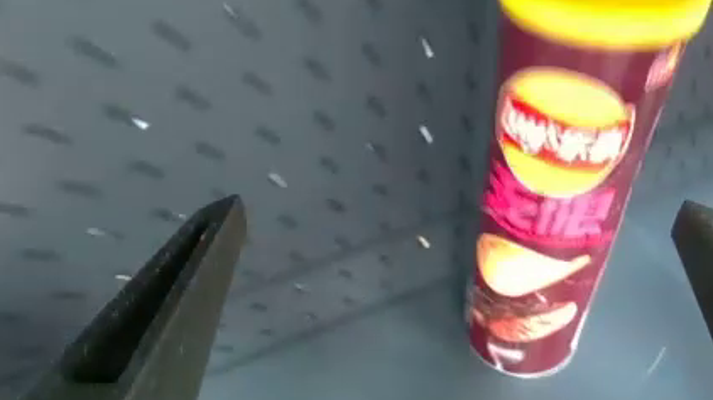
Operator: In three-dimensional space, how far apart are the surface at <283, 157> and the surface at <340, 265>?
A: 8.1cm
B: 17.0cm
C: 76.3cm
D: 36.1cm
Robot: A
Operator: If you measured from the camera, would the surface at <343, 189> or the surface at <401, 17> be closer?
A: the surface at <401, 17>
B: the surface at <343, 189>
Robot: A
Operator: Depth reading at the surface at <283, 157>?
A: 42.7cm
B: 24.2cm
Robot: B
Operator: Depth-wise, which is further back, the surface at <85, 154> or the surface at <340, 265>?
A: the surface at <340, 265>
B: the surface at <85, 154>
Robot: A
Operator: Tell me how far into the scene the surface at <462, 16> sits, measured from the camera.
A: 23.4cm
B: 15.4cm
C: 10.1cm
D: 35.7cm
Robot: A
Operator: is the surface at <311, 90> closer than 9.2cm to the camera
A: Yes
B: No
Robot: B
